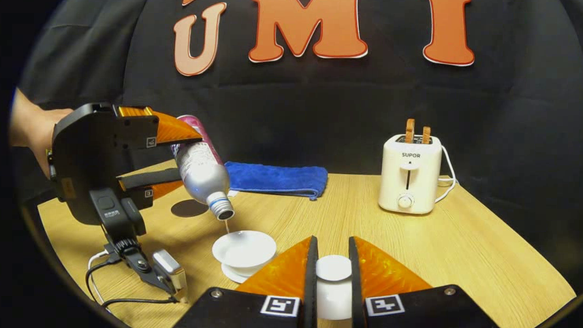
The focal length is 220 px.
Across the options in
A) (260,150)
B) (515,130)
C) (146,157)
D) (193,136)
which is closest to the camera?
(193,136)

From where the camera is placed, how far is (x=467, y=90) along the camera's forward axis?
0.397 meters

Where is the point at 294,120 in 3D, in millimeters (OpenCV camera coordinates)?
(7, -146, 629)

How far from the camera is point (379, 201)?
434 millimetres

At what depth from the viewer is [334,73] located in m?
0.528

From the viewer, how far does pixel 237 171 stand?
667 mm

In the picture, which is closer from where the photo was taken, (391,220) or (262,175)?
(391,220)

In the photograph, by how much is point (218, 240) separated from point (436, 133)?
0.582m

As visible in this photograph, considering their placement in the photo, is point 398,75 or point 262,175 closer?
point 398,75

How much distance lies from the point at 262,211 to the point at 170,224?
8.23 inches

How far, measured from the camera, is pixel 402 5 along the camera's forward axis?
1.195ft

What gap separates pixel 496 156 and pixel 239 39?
35.48 inches

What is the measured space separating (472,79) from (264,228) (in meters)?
0.646

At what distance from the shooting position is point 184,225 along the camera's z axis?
0.387m

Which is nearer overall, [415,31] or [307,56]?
[415,31]

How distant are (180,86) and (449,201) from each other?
96.6 centimetres

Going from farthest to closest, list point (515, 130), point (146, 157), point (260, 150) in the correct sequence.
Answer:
point (146, 157) → point (260, 150) → point (515, 130)

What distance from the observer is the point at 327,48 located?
502 millimetres

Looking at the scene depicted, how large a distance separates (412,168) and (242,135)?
54.2 centimetres

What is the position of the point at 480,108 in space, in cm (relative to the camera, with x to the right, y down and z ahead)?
(50.2, -16.0, 39.9)

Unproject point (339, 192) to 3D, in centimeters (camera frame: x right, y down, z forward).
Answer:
(12.1, 8.6, 54.4)

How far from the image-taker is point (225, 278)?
0.249 metres

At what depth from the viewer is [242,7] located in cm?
52.2
